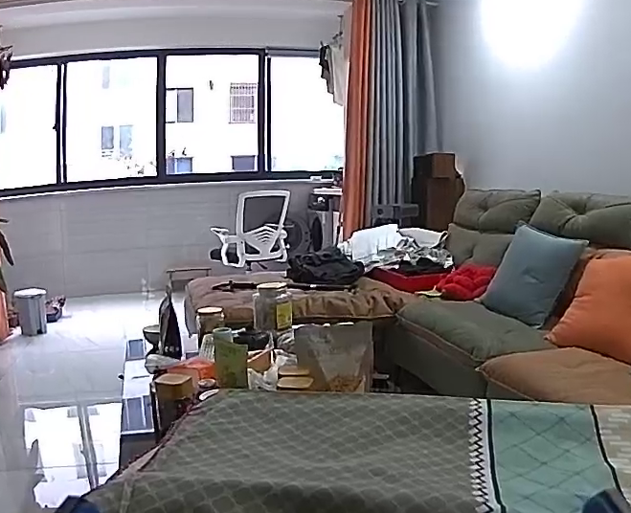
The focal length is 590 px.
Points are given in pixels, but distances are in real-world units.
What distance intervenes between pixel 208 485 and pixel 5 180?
15.837ft

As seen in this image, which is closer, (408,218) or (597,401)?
(597,401)

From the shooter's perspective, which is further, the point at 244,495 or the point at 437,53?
the point at 437,53

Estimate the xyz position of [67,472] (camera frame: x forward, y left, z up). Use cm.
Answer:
(172.1, 82.5, -68.2)

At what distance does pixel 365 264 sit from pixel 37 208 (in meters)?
2.90

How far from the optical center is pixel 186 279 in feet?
14.61

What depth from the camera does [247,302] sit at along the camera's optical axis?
200.1 centimetres

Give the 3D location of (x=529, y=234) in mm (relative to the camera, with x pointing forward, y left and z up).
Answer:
(2194, -829, 97)

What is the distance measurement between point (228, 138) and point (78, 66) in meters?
1.43

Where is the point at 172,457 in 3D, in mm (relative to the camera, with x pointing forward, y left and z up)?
(358, 94, -128)

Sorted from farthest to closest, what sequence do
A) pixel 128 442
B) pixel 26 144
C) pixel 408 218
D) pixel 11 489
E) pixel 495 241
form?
1. pixel 26 144
2. pixel 408 218
3. pixel 495 241
4. pixel 11 489
5. pixel 128 442

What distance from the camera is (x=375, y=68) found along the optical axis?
11.989 feet

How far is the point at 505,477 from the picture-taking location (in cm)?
32.7

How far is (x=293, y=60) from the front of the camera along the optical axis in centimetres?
487.1

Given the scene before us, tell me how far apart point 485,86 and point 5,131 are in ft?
12.10

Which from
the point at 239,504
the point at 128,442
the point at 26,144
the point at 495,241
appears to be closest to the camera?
the point at 239,504

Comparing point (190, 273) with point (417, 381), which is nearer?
point (417, 381)

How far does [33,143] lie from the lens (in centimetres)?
442.1

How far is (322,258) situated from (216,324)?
3.942 feet

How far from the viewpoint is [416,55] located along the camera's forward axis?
12.229ft

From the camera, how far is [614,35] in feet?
7.22

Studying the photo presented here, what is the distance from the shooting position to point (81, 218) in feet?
14.59

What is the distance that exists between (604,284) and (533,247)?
41.5 cm
